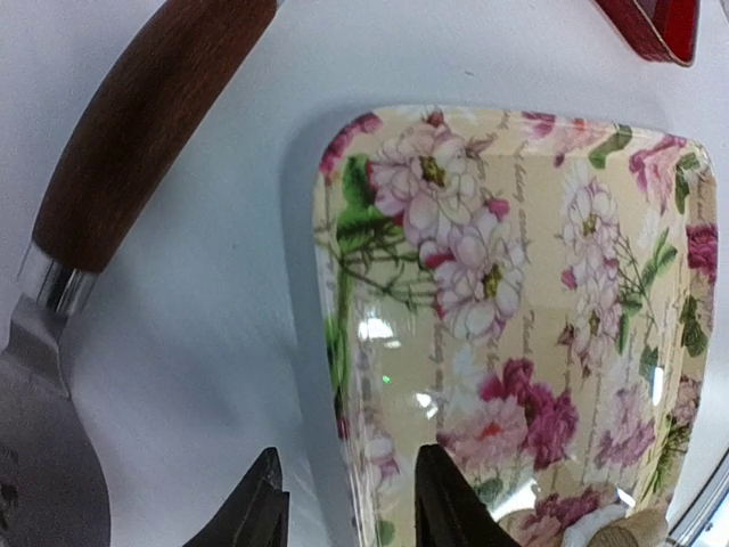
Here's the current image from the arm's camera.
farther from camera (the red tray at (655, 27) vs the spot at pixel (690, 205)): the spot at pixel (690, 205)
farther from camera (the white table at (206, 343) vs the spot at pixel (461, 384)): the spot at pixel (461, 384)
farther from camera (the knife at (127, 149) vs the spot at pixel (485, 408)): the spot at pixel (485, 408)
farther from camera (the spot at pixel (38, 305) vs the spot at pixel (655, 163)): the spot at pixel (655, 163)
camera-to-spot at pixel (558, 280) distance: 13 centimetres
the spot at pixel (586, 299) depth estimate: 13 centimetres
